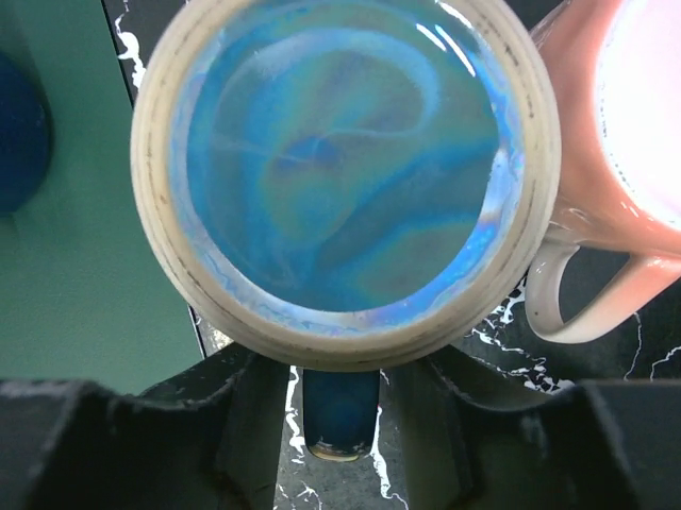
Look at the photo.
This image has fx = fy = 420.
[request] Which object, the spot at pixel column 273, row 85 or the spot at pixel column 603, row 198, has more distance to the camera?
A: the spot at pixel column 603, row 198 B: the spot at pixel column 273, row 85
[reply] A
[request] What's the camera's distance to the spot at pixel column 410, row 88?
A: 17 mm B: 36 mm C: 80 mm D: 8 mm
[reply] C
[request] checking depth order, the spot at pixel column 266, row 211 or the spot at pixel column 53, row 183 nearer the camera?
A: the spot at pixel column 266, row 211 B: the spot at pixel column 53, row 183
[reply] A
[request] Find the real distance, not the image one, between the spot at pixel column 603, row 198 and the spot at pixel column 115, row 44.
A: 198 mm B: 99 mm
[reply] A
[request] What is the depth value of the spot at pixel column 22, row 295?
A: 420 mm B: 197 mm
[reply] B
[request] What's the distance to the spot at pixel column 115, row 44 from the camera position?
A: 335 mm B: 96 mm C: 179 mm
[reply] C
[request] Distance of the spot at pixel column 53, row 183 relative to the spot at pixel column 266, row 211?
A: 321 mm B: 79 mm C: 159 mm
[reply] C
